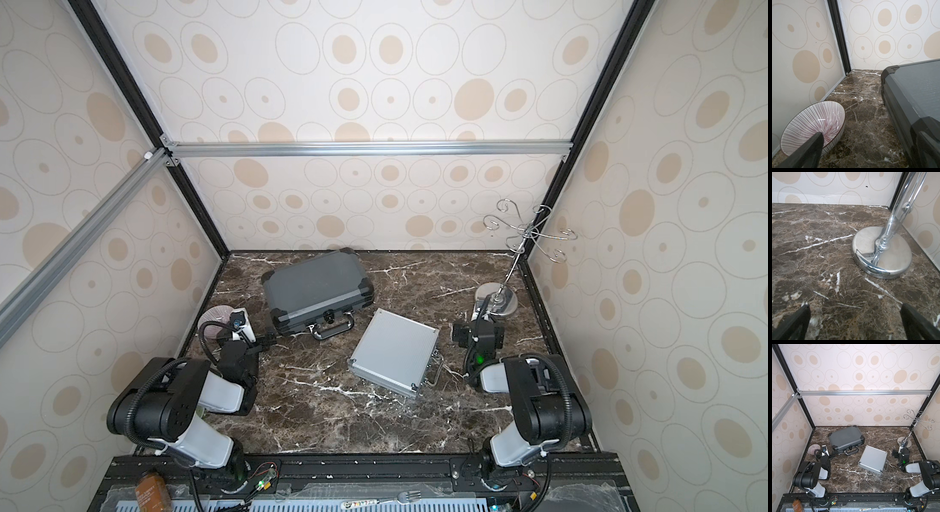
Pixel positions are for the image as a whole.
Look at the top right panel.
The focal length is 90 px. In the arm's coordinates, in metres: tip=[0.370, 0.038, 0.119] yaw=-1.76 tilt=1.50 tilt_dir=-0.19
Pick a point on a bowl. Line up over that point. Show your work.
Bowl: at (814, 120)
Where the gripper would land: (870, 144)
Gap right in the picture ≈ -0.140 m
Gap up in the picture ≈ 0.096 m
Picture right, in the arm's axes = (cos(yaw), sin(yaw)) = (cos(-1.76), sin(-1.76)) = (-0.188, -0.982)
Picture up, in the arm's axes = (-sin(yaw), cos(yaw)) = (0.982, -0.188)
Move = gap right × picture right + gap up × picture up = -0.140 × (-0.188, -0.982) + 0.096 × (0.982, -0.188) = (0.121, 0.119) m
Goal = tip + move = (0.370, 0.038) + (0.121, 0.119) = (0.491, 0.157) m
Distance to move = √(0.121² + 0.119²) = 0.170 m
Lined up to begin with (within 0.02 m)? 0.170 ≥ 0.02, so no
